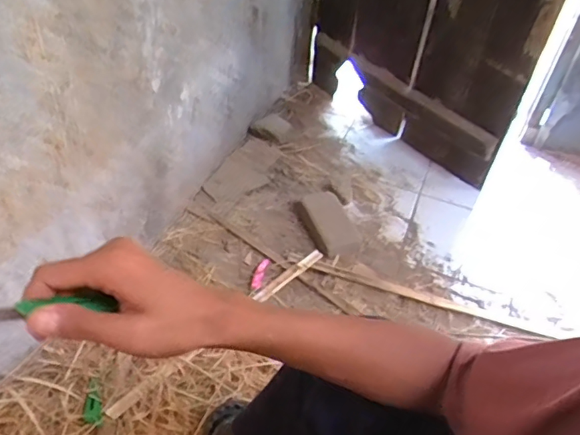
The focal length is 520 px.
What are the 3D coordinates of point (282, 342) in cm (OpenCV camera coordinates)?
(-0.6, 9.9, 41.2)

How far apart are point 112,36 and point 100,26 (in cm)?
4.4

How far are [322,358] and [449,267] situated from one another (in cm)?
99.0

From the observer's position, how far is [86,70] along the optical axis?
90.5 cm

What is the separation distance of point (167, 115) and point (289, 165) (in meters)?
0.49

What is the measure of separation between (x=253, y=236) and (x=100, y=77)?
0.58m

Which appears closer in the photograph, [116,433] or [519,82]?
[116,433]

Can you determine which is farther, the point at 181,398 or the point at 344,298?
the point at 344,298

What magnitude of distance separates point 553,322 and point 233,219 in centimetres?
84.7

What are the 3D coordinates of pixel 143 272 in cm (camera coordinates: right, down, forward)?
(-10.3, 3.9, 36.3)

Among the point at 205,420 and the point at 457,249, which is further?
the point at 457,249

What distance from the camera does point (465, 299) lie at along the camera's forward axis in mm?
1271

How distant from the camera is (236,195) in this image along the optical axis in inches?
58.47

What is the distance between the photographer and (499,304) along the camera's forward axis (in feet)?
4.17

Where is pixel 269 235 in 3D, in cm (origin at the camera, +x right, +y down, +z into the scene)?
(-5.4, 4.7, 138.7)

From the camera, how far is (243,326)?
0.40 m

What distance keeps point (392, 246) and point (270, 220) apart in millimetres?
337

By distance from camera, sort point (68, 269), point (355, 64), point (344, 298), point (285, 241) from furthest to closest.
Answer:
point (355, 64)
point (285, 241)
point (344, 298)
point (68, 269)

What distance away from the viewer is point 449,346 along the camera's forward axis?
0.48 metres

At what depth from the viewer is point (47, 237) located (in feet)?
3.01

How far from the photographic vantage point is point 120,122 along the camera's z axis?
3.444 ft

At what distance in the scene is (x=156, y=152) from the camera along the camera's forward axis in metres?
1.20

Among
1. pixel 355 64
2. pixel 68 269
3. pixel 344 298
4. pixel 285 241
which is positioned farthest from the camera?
pixel 355 64
